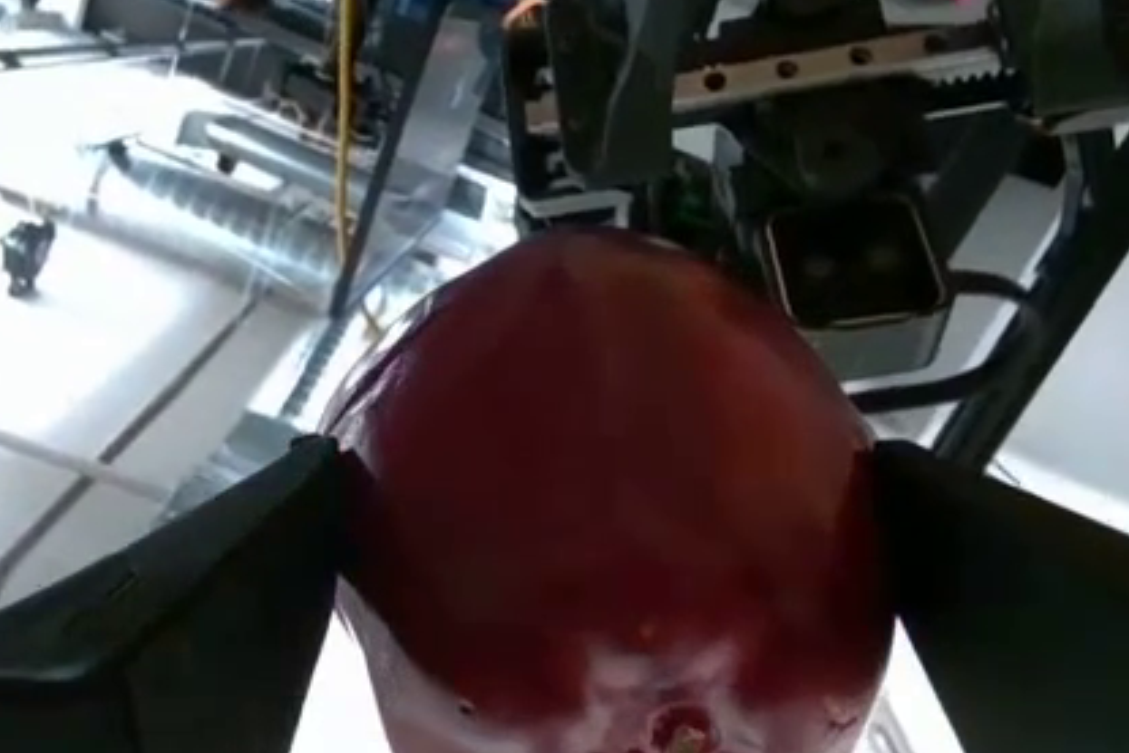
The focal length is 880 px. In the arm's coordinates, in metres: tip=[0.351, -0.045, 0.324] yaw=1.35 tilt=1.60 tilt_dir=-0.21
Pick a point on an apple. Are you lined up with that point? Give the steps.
Apple: at (610, 509)
Spot straight below the gripper: (689, 343)
Error right in the image ≈ -0.005 m
Error up in the image ≈ 0.019 m (measured in the arm's xy plane; from this camera angle, the point appears below the landing spot)
Image right, in the arm's axes = (cos(yaw), sin(yaw)) = (cos(1.35), sin(1.35)) = (0.219, 0.976)
Image up, in the arm's axes = (-sin(yaw), cos(yaw)) = (-0.976, 0.219)
Move = error right * image right + error up * image up = -0.005 * (0.219, 0.976) + 0.019 * (-0.976, 0.219) = (-0.020, -0.001) m
Target = tip + move = (0.351, -0.045) + (-0.020, -0.001) = (0.331, -0.046) m
Distance to move = sqrt((-0.020)^2 + (-0.001)^2) = 0.02002 m
Lined up (within 0.02 m)? 0.02002 >= 0.02, so no
